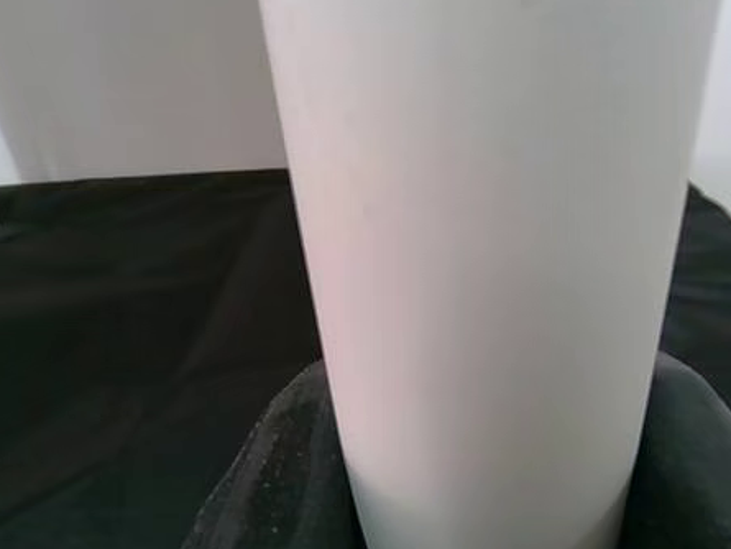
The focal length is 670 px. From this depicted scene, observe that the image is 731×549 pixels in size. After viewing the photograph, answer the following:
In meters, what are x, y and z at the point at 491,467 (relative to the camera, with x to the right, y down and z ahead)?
(0.011, 0.017, 0.057)

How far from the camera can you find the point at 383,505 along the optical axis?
0.212 ft

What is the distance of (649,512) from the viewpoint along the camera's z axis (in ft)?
0.20

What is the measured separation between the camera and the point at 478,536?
0.06 meters

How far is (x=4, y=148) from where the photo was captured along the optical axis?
0.63 metres

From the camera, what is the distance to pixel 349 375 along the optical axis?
0.202 ft

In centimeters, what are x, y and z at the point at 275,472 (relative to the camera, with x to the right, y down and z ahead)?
(-0.9, 1.9, 6.3)

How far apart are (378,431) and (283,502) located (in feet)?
0.04

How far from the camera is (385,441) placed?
61 millimetres

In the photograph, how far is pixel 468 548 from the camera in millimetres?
62

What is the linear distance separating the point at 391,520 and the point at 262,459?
1.4 cm

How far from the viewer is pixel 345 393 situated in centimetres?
6.3

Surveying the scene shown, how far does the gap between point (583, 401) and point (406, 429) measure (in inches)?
0.62

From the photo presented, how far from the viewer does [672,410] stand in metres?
0.06

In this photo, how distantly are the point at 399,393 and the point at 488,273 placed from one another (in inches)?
0.53

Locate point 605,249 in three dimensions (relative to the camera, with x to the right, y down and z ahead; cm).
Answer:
(2.0, -0.2, 5.3)
